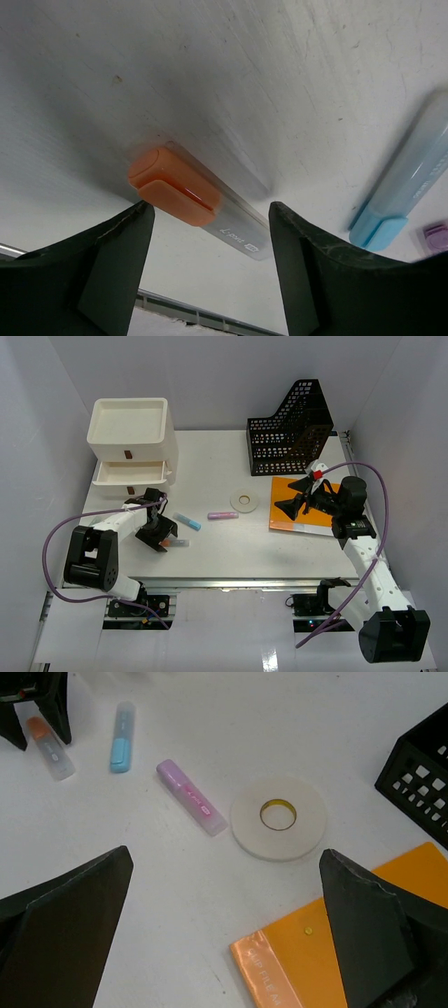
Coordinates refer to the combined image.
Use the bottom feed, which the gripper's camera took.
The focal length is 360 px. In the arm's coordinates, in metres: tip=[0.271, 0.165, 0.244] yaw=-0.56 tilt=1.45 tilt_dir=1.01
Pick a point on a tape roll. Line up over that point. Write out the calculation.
Tape roll: at (278, 817)
Spot straight below the gripper: (238, 956)
Gap right in the image ≈ 0.045 m
Gap up in the image ≈ 0.154 m
Image right, in the arm's axes = (cos(yaw), sin(yaw)) = (cos(-0.56), sin(-0.56)) = (0.847, -0.531)
Image up, in the arm's axes = (-sin(yaw), cos(yaw)) = (0.531, 0.847)
Move = gap right * image right + gap up * image up = 0.045 * (0.847, -0.531) + 0.154 * (0.531, 0.847) = (0.120, 0.107) m
New position = tip + move = (0.271, 0.165) + (0.120, 0.107) = (0.391, 0.272) m
Length of the move = sqrt(0.120^2 + 0.107^2) = 0.161 m
Lined up already (within 0.02 m)? 0.161 >= 0.02, so no
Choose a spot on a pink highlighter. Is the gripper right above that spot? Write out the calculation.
Pink highlighter: at (192, 797)
Spot straight below the gripper: (238, 956)
Gap right in the image ≈ -0.056 m
Gap up in the image ≈ 0.175 m
Image right, in the arm's axes = (cos(yaw), sin(yaw)) = (cos(-0.56), sin(-0.56)) = (0.847, -0.531)
Image up, in the arm's axes = (-sin(yaw), cos(yaw)) = (0.531, 0.847)
Move = gap right * image right + gap up * image up = -0.056 * (0.847, -0.531) + 0.175 * (0.531, 0.847) = (0.045, 0.178) m
New position = tip + move = (0.271, 0.165) + (0.045, 0.178) = (0.316, 0.343) m
Length of the move = sqrt(0.045^2 + 0.178^2) = 0.184 m
Lined up (within 0.02 m)? 0.184 >= 0.02, so no
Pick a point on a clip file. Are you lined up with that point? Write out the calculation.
Clip file: at (331, 967)
Spot straight below the gripper: (238, 956)
Gap right in the image ≈ 0.084 m
Gap up in the image ≈ -0.008 m
Image right, in the arm's axes = (cos(yaw), sin(yaw)) = (cos(-0.56), sin(-0.56)) = (0.847, -0.531)
Image up, in the arm's axes = (-sin(yaw), cos(yaw)) = (0.531, 0.847)
Move = gap right * image right + gap up * image up = 0.084 * (0.847, -0.531) + (-0.008) * (0.531, 0.847) = (0.067, -0.051) m
New position = tip + move = (0.271, 0.165) + (0.067, -0.051) = (0.338, 0.114) m
Length of the move = sqrt(0.067^2 + (-0.051)^2) = 0.084 m
Lined up (within 0.02 m)? 0.084 >= 0.02, so no
